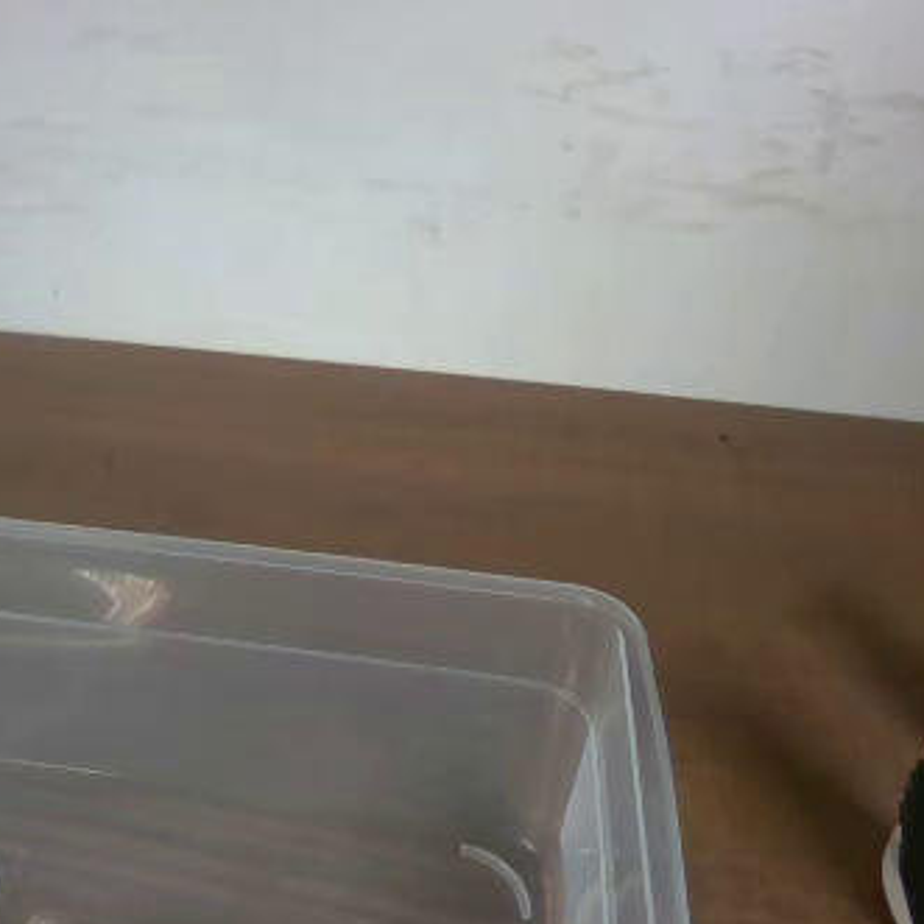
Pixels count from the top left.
- If you faced the camera, which of your ears, left or right, would be nearer to the container at (300, 763)?
- right
- Suppose a toy car drives from the container at (300, 763) straight to the photo's left side. Does it have to cross the middle of the photo?
- no
